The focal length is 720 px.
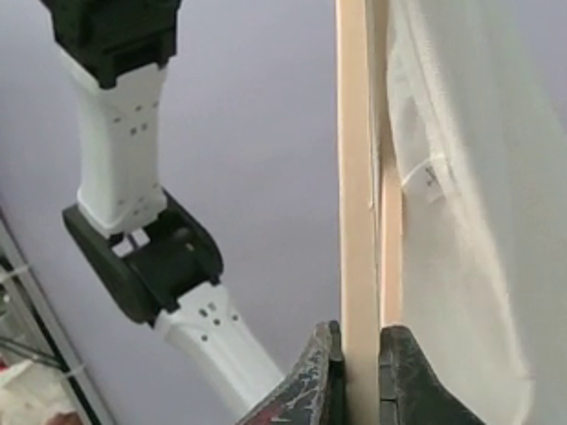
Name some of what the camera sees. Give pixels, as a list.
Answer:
- hanger [345,70]
- shirt [490,198]

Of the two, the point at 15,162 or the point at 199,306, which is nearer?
the point at 199,306

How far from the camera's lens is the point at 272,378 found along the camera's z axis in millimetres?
636

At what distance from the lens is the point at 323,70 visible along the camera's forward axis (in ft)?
2.83

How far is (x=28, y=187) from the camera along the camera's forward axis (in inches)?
34.11

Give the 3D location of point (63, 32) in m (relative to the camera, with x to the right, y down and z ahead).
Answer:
(-0.147, -0.122, 0.515)

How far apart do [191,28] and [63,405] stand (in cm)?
48.9

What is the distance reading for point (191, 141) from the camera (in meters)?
0.87

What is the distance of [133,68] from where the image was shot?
1.774 feet

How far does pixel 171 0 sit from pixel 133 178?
0.537 feet

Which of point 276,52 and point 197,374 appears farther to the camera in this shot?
point 197,374

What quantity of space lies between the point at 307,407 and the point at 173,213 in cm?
58.9

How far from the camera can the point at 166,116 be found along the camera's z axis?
0.86 metres

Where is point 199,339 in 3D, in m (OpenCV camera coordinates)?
(-0.072, 0.112, 0.640)

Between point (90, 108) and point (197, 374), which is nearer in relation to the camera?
point (90, 108)

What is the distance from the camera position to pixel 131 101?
564 millimetres

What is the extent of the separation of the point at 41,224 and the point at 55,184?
2.01 inches

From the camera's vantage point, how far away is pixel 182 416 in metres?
0.94
